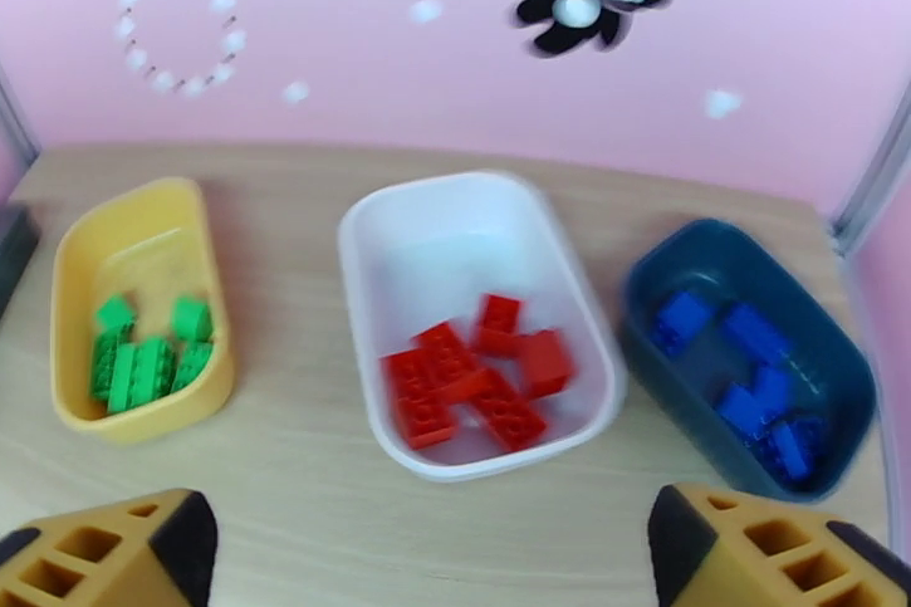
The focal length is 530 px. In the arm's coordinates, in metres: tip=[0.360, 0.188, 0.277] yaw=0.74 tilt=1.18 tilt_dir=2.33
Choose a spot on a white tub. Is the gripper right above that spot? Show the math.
White tub: pixel (458, 226)
Where the gripper would land: (444, 601)
Offset right in the picture ≈ 0.018 m
Offset up in the picture ≈ 0.314 m
Picture right, in the arm's axes = (cos(yaw), sin(yaw)) = (cos(0.74), sin(0.74)) = (0.738, 0.674)
Picture up, in the arm's axes = (-sin(yaw), cos(yaw)) = (-0.674, 0.738)
Move = offset right × picture right + offset up × picture up = 0.018 × (0.738, 0.674) + 0.314 × (-0.674, 0.738) = (-0.198, 0.244) m
Goal = tip + move = (0.360, 0.188) + (-0.198, 0.244) = (0.162, 0.432) m
Length of the move = √((-0.198)² + 0.244²) = 0.314 m
Lined up (within 0.02 m)? 0.314 ≥ 0.02, so no
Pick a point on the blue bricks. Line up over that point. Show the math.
Blue bricks: pixel (740, 406)
Where the gripper would land: (444, 601)
Offset right in the picture ≈ 0.228 m
Offset up in the picture ≈ 0.112 m
Picture right, in the arm's axes = (cos(yaw), sin(yaw)) = (cos(0.74), sin(0.74)) = (0.738, 0.674)
Picture up, in the arm's axes = (-sin(yaw), cos(yaw)) = (-0.674, 0.738)
Move = offset right × picture right + offset up × picture up = 0.228 × (0.738, 0.674) + 0.112 × (-0.674, 0.738) = (0.093, 0.236) m
Goal = tip + move = (0.360, 0.188) + (0.093, 0.236) = (0.453, 0.424) m
Length of the move = √(0.093² + 0.236²) = 0.254 m
Lined up before the move (within 0.02 m)? 0.254 ≥ 0.02, so no
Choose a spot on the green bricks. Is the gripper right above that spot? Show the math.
Green bricks: pixel (145, 352)
Where the gripper would land: (444, 601)
Offset right in the picture ≈ -0.241 m
Offset up in the picture ≈ 0.172 m
Picture right, in the arm's axes = (cos(yaw), sin(yaw)) = (cos(0.74), sin(0.74)) = (0.738, 0.674)
Picture up, in the arm's axes = (-sin(yaw), cos(yaw)) = (-0.674, 0.738)
Move = offset right × picture right + offset up × picture up = -0.241 × (0.738, 0.674) + 0.172 × (-0.674, 0.738) = (-0.294, -0.035) m
Goal = tip + move = (0.360, 0.188) + (-0.294, -0.035) = (0.066, 0.153) m
Length of the move = √((-0.294)² + (-0.035)²) = 0.296 m
Lined up (within 0.02 m)? 0.296 ≥ 0.02, so no
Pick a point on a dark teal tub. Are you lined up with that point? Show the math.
Dark teal tub: pixel (723, 258)
Where the gripper would land: (444, 601)
Offset right in the picture ≈ 0.260 m
Offset up in the picture ≈ 0.255 m
Picture right, in the arm's axes = (cos(yaw), sin(yaw)) = (cos(0.74), sin(0.74)) = (0.738, 0.674)
Picture up, in the arm's axes = (-sin(yaw), cos(yaw)) = (-0.674, 0.738)
Move = offset right × picture right + offset up × picture up = 0.260 × (0.738, 0.674) + 0.255 × (-0.674, 0.738) = (0.020, 0.363) m
Goal = tip + move = (0.360, 0.188) + (0.020, 0.363) = (0.380, 0.551) m
Length of the move = √(0.020² + 0.363²) = 0.364 m
Lined up (within 0.02 m)? 0.364 ≥ 0.02, so no
